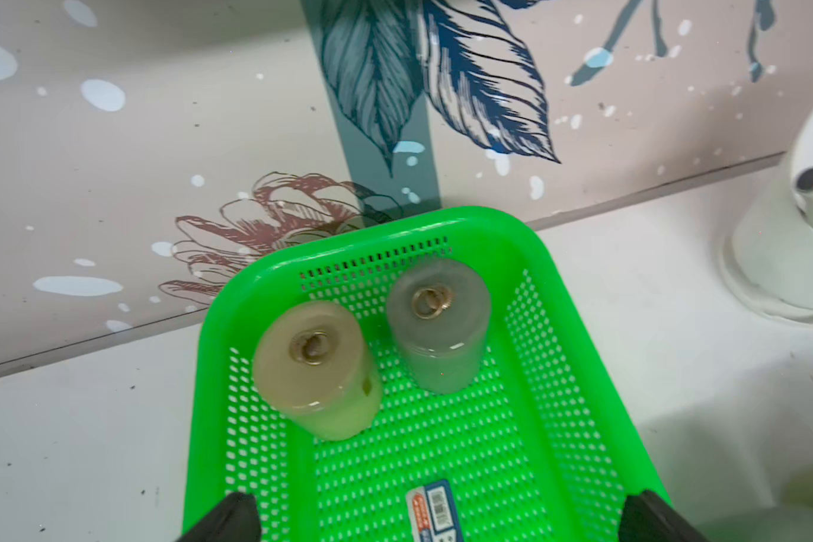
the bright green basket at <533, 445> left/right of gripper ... right
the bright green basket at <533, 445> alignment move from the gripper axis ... right: 3 inches / down: 7 inches
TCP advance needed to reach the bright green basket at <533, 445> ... 7 inches
